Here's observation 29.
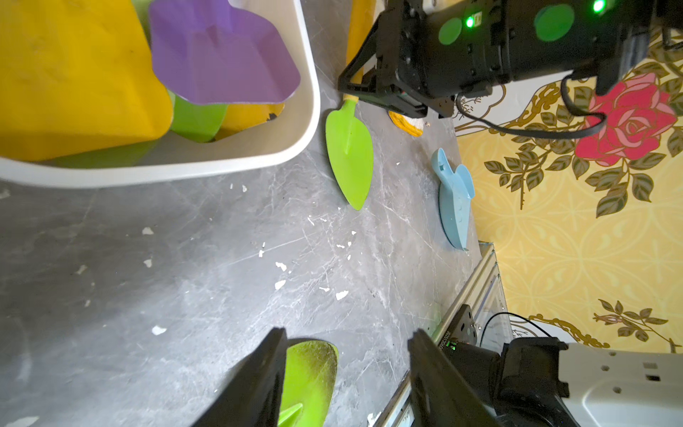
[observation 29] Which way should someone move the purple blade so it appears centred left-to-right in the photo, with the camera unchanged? right
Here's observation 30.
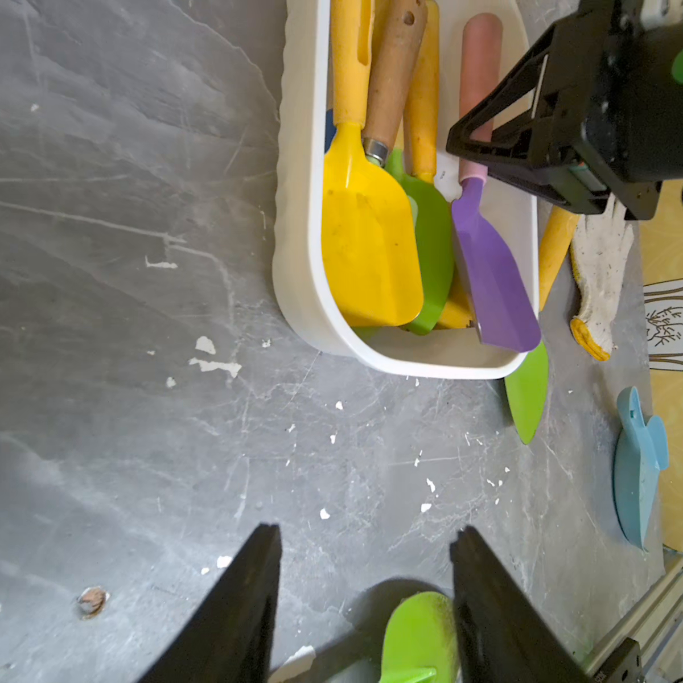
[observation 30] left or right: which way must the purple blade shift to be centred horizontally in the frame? left
